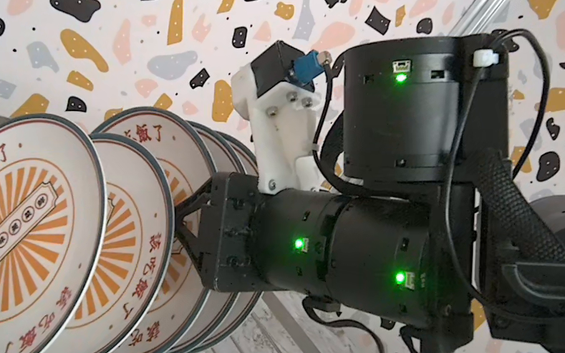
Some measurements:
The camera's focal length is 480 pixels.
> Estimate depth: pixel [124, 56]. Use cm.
54.7 cm
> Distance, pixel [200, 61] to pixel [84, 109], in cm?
15.6 cm
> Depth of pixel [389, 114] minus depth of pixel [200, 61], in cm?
-38.8 cm
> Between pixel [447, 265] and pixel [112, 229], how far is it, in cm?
24.5 cm
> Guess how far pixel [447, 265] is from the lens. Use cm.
22.6 cm
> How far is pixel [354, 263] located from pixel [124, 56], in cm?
41.4 cm
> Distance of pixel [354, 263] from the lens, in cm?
24.1 cm
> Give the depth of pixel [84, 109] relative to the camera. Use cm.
55.5 cm
